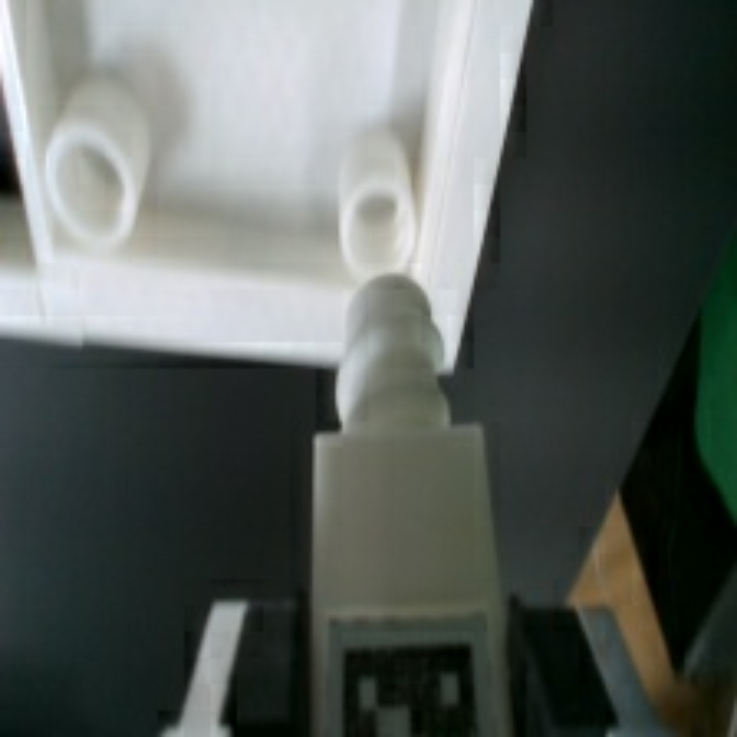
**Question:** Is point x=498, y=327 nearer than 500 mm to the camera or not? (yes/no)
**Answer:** Yes.

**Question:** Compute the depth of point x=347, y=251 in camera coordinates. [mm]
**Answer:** It's 222 mm away.

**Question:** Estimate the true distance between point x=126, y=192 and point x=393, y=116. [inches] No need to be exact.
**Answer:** Estimated: 4 in.

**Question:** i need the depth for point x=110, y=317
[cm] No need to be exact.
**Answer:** Its depth is about 23 cm.

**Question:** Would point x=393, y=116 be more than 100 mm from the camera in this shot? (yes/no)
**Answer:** Yes.

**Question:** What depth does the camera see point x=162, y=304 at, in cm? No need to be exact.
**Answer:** I'd estimate 23 cm.

